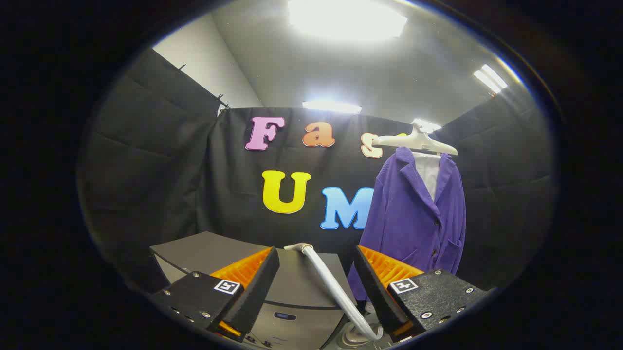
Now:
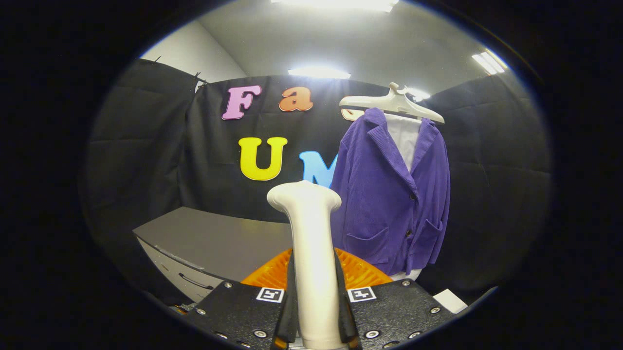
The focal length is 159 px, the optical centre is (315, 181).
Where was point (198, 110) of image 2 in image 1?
[220, 135]
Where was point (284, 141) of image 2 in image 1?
[308, 176]
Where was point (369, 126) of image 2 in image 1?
[401, 164]
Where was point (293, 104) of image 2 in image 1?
[316, 139]
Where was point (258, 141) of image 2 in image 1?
[281, 174]
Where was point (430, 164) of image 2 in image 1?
[450, 193]
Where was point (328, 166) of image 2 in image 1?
[350, 202]
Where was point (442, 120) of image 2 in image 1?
[456, 153]
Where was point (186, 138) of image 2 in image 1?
[207, 163]
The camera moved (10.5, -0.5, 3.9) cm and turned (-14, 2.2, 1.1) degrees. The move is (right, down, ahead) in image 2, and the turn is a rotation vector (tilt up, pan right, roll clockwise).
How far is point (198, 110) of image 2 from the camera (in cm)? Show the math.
Match in image 1: (220, 135)
Lens distortion: too large to triangulate
Depth by eye ~ 78.9 cm
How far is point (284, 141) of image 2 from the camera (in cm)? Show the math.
Match in image 1: (308, 176)
Lens distortion: too large to triangulate
Depth by eye ~ 99.9 cm
